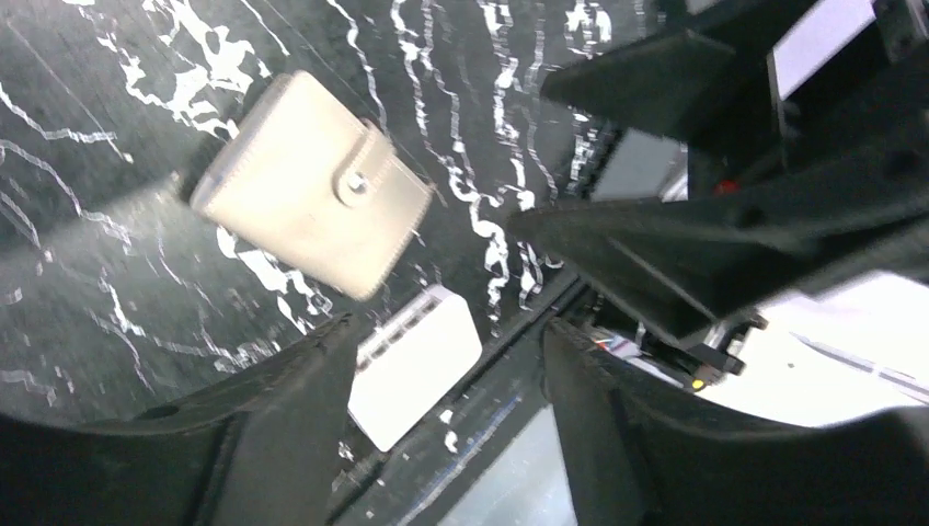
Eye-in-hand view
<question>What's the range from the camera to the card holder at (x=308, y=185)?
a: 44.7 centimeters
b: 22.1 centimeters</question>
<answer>b</answer>
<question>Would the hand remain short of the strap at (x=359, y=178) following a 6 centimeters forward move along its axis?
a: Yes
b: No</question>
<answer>a</answer>
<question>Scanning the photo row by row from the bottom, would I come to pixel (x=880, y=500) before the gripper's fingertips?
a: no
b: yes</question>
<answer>b</answer>
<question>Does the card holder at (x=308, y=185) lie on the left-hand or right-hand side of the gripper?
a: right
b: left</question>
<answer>b</answer>
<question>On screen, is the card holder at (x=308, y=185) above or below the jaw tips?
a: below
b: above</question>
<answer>b</answer>
